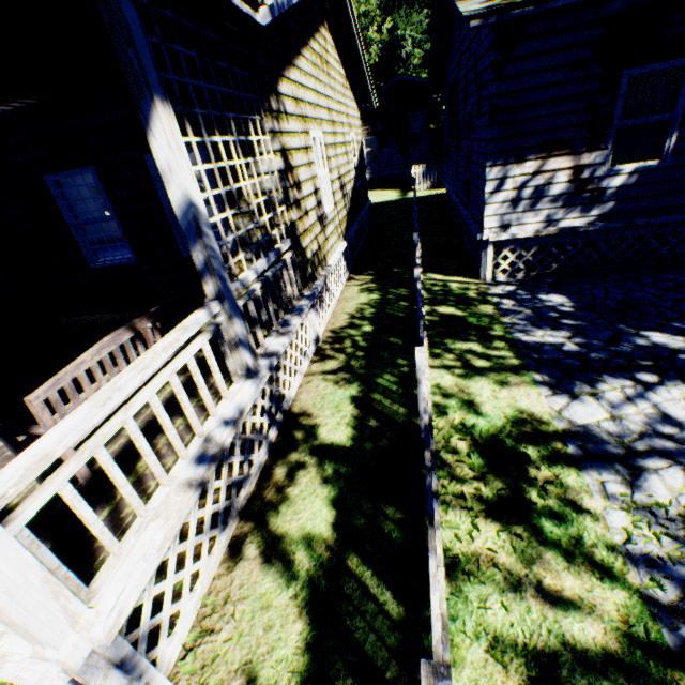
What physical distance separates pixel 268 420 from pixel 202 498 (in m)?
1.13

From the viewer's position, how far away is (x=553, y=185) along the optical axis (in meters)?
6.71

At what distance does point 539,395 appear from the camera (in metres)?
4.49

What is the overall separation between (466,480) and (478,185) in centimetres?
659

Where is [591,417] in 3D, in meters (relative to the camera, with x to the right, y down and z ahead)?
(2.93, 0.89, 4.03)

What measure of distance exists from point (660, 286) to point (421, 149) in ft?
73.2

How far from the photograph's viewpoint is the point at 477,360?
5371mm

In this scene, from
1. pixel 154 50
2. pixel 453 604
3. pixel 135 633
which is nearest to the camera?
pixel 135 633

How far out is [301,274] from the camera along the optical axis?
19.3 feet

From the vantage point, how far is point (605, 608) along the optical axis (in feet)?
8.21

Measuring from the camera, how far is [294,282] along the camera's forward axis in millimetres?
5617

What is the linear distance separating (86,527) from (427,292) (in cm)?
709

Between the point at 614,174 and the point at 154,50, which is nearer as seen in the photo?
the point at 154,50

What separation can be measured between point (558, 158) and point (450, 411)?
18.1 feet

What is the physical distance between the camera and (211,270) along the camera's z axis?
10.9 feet

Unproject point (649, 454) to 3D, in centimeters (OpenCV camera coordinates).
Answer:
(314, 114, 351)

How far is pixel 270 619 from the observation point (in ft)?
9.12

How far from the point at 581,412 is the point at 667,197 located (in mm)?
5426

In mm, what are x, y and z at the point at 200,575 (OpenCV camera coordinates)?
(-1247, 2047, 3012)

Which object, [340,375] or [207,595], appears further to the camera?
[340,375]

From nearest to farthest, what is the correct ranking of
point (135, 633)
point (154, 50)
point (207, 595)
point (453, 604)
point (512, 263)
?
point (135, 633), point (453, 604), point (207, 595), point (154, 50), point (512, 263)

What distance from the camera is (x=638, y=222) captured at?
669 cm

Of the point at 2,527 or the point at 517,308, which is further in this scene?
the point at 517,308
